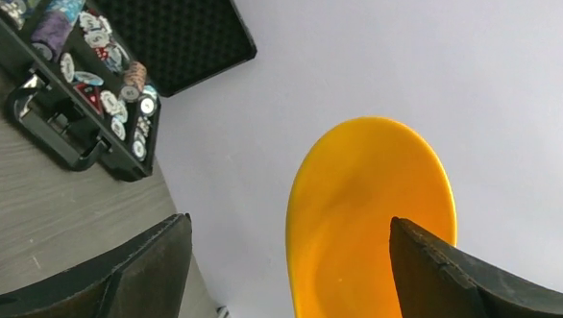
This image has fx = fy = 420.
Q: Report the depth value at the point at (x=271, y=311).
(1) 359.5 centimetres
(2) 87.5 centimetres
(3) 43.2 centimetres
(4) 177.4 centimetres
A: 2
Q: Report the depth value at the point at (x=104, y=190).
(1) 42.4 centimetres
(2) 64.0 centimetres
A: 2
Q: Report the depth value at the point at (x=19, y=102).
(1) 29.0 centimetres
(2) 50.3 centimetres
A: 2
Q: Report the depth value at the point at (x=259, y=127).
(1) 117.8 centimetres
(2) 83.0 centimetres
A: 2
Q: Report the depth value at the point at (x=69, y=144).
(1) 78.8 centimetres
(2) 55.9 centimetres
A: 2
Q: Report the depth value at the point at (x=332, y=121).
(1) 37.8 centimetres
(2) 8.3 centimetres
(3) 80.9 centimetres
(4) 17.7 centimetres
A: 3
